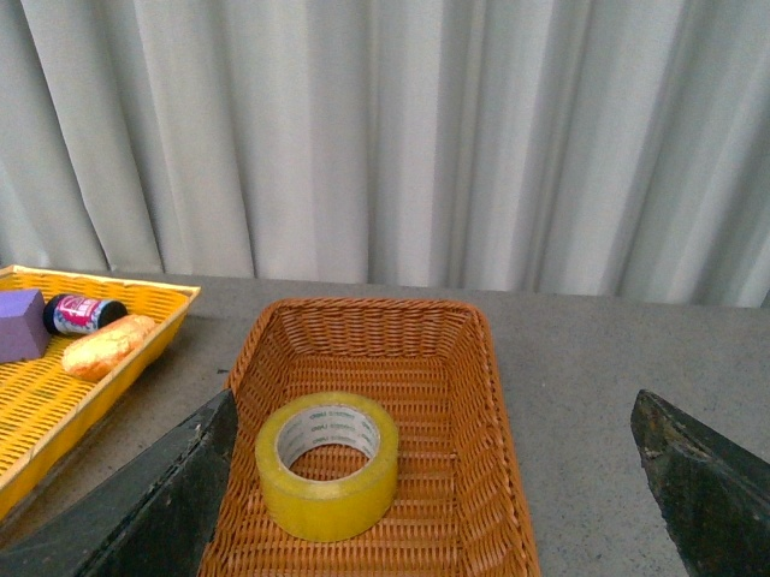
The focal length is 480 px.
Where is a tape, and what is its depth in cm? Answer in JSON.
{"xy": [321, 511], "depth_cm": 32.7}
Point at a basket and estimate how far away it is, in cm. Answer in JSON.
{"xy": [418, 357], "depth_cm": 53.7}
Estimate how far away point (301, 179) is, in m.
0.636
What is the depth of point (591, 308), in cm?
66.1
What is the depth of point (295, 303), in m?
0.530
